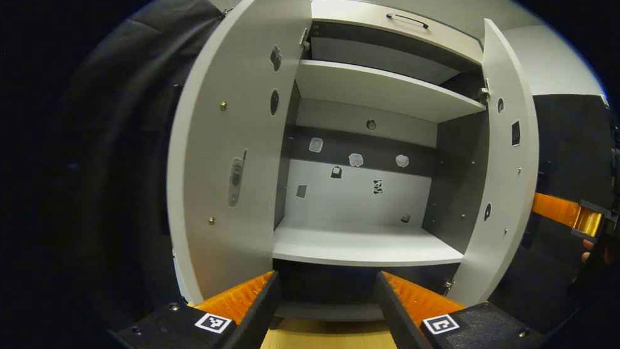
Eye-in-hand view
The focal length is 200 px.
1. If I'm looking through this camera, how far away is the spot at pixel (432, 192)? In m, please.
0.557 m
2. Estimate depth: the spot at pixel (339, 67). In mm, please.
366 mm
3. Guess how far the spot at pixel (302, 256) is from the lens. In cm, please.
33.3 cm
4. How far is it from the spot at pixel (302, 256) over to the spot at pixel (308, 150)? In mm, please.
373 mm
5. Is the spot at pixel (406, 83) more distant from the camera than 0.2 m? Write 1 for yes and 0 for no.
1
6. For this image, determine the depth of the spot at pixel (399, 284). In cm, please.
10.8 cm
